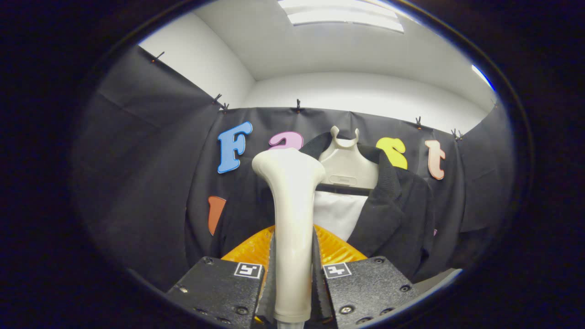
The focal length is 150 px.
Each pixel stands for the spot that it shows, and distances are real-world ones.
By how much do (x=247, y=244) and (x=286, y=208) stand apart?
4.7 centimetres

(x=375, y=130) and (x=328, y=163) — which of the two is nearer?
(x=328, y=163)

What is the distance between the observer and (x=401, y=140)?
2.220 ft

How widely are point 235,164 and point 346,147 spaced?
645 millimetres

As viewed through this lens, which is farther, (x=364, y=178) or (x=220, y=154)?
(x=220, y=154)

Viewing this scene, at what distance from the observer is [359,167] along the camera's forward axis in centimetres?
23.6

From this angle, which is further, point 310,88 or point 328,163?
point 310,88

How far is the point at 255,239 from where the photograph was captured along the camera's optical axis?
102mm

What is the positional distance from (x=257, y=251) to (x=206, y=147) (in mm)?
925

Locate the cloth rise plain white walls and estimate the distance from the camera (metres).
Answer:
(365,92), 1.167 metres

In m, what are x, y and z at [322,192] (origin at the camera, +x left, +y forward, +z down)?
(-0.039, 0.218, 0.044)

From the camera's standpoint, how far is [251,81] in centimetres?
177.1

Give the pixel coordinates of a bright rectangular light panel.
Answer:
(340, 13)

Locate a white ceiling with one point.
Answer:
[319, 50]

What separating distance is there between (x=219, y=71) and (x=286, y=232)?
6.461 ft

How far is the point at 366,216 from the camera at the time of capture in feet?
0.585

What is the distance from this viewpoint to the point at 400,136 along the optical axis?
685 millimetres

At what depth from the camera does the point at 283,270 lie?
8.1cm

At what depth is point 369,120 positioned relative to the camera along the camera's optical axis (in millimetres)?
777

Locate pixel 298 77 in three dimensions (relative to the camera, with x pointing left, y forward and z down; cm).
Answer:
(-2.5, 159.8, -134.3)
